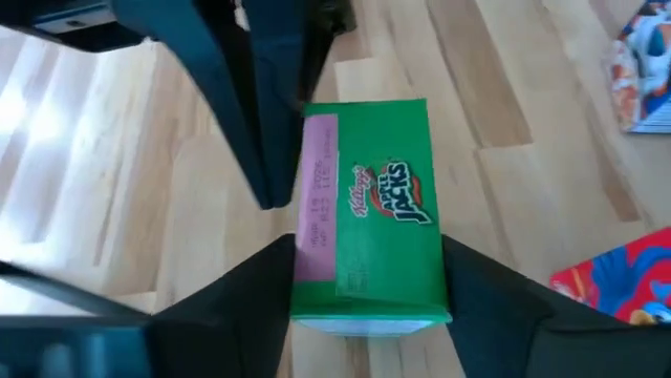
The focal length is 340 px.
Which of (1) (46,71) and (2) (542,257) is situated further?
(1) (46,71)

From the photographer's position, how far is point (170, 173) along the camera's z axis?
0.256 meters

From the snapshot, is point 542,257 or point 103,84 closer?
point 542,257

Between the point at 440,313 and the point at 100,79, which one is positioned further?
the point at 100,79

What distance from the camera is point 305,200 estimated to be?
0.332 feet

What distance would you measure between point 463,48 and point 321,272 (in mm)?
256

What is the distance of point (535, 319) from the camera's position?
0.196 ft

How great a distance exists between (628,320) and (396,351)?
108mm

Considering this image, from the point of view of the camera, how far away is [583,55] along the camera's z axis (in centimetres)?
26.1

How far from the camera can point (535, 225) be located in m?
0.210

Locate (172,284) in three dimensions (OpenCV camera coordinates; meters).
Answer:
(-0.107, 0.060, 0.219)

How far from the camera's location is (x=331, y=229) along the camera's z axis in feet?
0.316

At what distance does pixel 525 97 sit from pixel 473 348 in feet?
0.749

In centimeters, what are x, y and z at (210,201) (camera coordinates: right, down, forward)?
(-9.1, 0.6, 24.2)

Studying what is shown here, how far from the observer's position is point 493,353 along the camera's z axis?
73mm

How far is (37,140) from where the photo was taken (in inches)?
11.15

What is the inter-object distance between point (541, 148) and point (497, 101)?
48 mm

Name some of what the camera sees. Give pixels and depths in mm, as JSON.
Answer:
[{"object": "green cereal box", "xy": [366, 210], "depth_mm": 97}]
